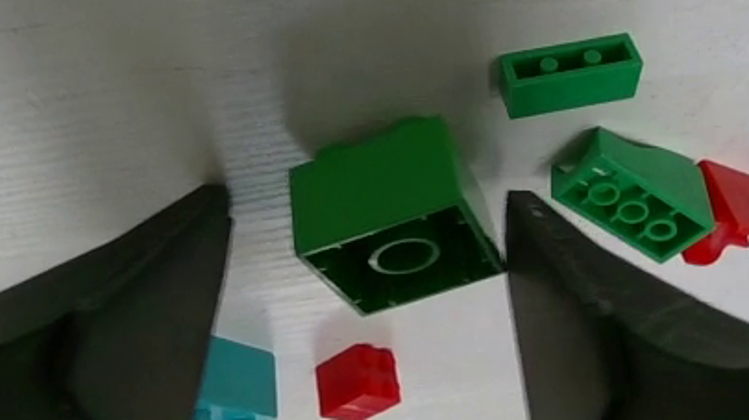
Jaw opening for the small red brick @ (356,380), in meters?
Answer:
0.024 meters.
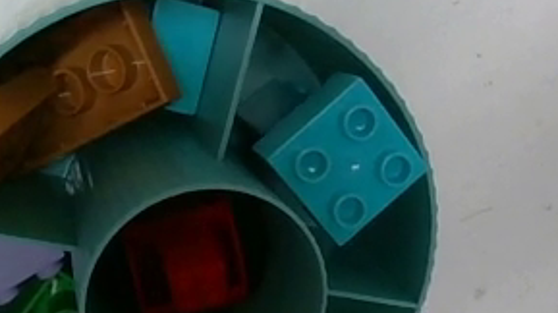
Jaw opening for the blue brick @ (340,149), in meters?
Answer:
0.031 meters.
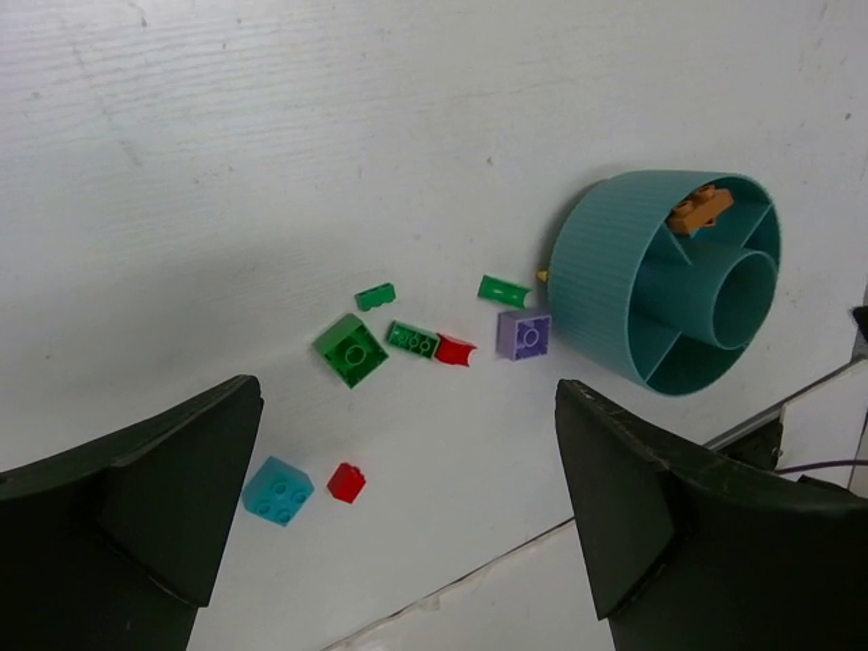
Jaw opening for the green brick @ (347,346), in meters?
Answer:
0.031 meters.
